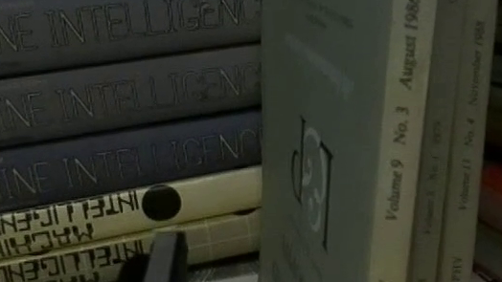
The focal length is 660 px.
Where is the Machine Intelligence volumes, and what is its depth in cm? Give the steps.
Pixel: (62, 95)
Edges: (65, 71), (74, 136)
Size in pixels = √((74 − 65)² + (136 − 71)²) = 66 px
True size ≈ 3.7 cm
Depth = focal length × true size ÷ size in pixels = 660 × 3.7 ÷ 66 = 37.0 cm
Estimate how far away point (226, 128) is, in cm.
38.7
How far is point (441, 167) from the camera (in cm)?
22.8
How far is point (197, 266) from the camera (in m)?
0.42
